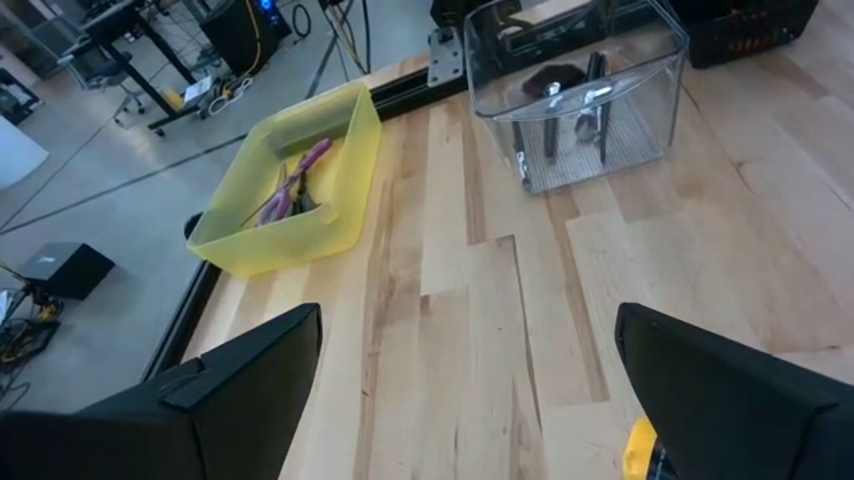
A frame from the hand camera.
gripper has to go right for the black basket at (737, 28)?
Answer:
yep
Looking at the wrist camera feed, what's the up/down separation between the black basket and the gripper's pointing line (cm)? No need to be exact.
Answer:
11 centimeters up
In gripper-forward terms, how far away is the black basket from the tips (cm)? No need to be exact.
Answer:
33 centimeters
